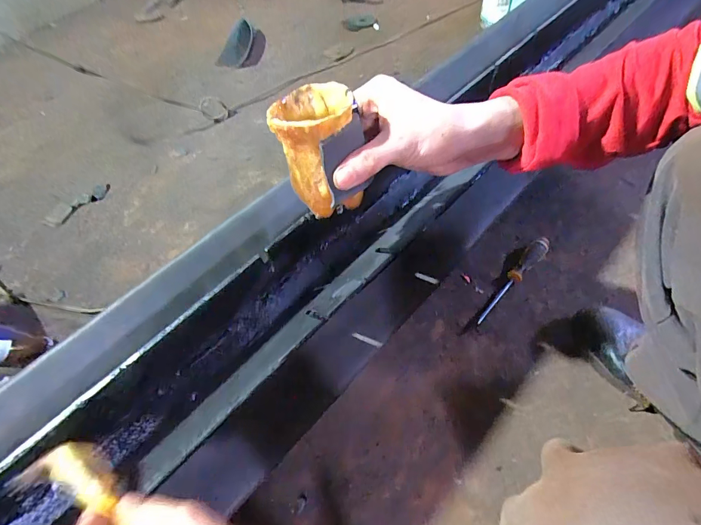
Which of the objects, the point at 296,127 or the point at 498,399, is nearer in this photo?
the point at 296,127

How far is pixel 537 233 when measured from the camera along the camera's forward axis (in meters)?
0.723

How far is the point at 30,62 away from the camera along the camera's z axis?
1.170 metres

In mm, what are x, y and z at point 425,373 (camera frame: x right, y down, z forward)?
(122, 181, 617)

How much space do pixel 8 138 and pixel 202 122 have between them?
522 millimetres

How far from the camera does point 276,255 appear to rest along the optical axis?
1.279 feet

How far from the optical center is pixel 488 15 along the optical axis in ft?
3.678

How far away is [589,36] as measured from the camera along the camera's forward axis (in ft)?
2.145

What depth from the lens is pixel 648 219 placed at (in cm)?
34.6

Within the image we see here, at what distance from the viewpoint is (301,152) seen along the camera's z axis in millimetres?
263

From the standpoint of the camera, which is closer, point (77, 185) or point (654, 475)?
point (654, 475)

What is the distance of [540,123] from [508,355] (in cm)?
43.5

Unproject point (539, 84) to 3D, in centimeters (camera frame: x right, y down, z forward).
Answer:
(15.1, -14.2, 30.2)

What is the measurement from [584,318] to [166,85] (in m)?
1.258

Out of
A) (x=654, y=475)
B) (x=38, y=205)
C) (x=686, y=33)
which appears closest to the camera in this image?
(x=654, y=475)

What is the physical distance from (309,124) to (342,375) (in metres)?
0.261

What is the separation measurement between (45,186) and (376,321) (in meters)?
0.909

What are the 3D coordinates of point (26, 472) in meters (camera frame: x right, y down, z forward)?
(-0.232, 0.150, 0.271)

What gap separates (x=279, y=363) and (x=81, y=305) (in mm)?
618

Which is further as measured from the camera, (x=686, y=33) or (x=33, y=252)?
(x=33, y=252)

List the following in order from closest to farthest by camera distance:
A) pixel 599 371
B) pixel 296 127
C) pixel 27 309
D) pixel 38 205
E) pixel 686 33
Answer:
pixel 296 127, pixel 686 33, pixel 599 371, pixel 27 309, pixel 38 205

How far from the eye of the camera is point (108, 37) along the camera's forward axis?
1.281 meters

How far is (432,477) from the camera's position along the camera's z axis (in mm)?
534
